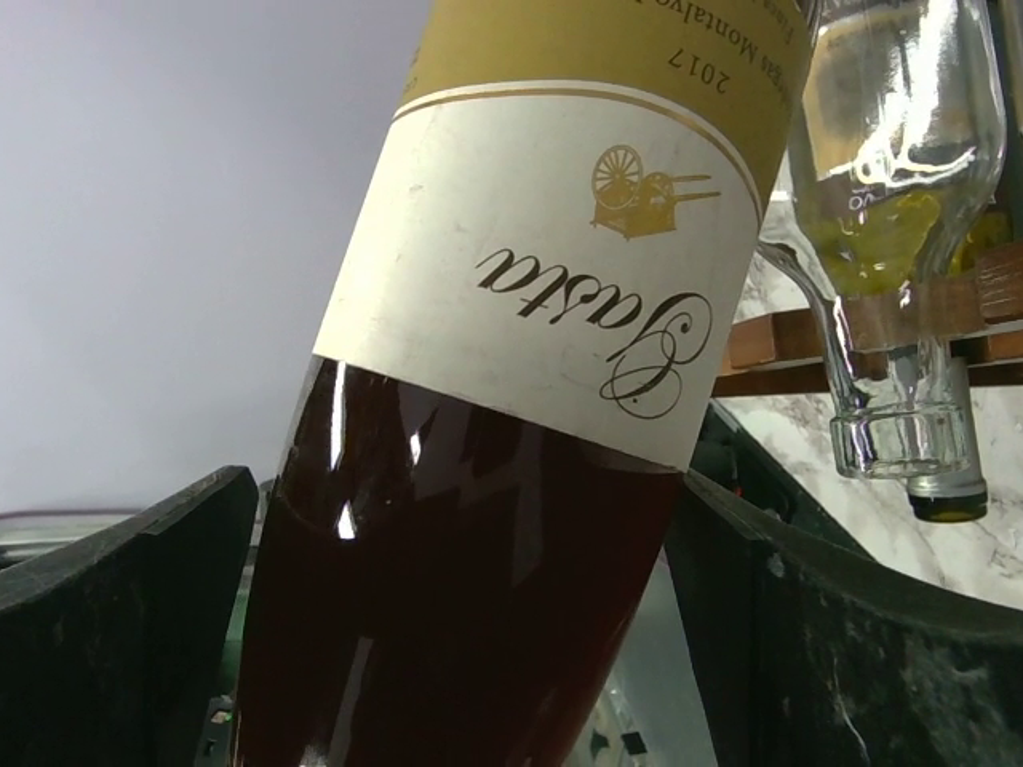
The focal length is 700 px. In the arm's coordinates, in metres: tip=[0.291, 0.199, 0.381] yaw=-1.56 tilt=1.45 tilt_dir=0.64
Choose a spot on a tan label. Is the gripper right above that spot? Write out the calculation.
Tan label: pixel (712, 55)
Going straight down, the gripper lands at: (881, 465)
Error right in the image ≈ 0.056 m (measured in the arm's xy plane; from this camera angle, the point appears left of the landing spot)
Error up in the image ≈ 0.066 m
Image right, in the arm's axes = (cos(yaw), sin(yaw)) = (cos(-1.56), sin(-1.56)) = (0.011, -1.000)
Image up, in the arm's axes = (-sin(yaw), cos(yaw)) = (1.000, 0.011)
Move = error right × image right + error up × image up = 0.056 × (0.011, -1.000) + 0.066 × (1.000, 0.011) = (0.067, -0.055) m
New position = tip + move = (0.291, 0.199) + (0.067, -0.055) = (0.358, 0.144) m
Length of the move = √(0.067² + (-0.055)²) = 0.087 m
Lined up (within 0.02 m)? 0.087 ≥ 0.02, so no
